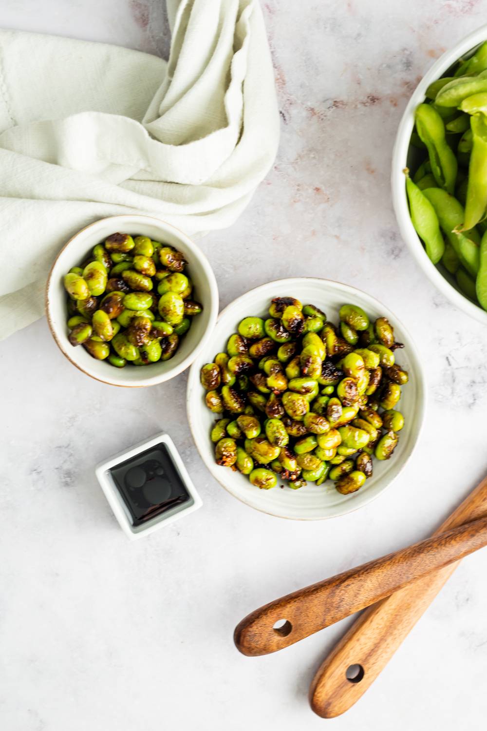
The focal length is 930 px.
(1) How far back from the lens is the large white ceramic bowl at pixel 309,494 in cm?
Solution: 49.6 cm from the camera.
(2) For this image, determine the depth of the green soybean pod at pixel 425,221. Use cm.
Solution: 45.6 cm, roughly.
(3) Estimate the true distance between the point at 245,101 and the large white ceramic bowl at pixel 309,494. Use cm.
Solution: They're about 20.7 cm apart.
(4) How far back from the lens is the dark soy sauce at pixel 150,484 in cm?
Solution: Looks like 50.0 cm.
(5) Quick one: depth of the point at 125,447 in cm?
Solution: About 52.0 cm.
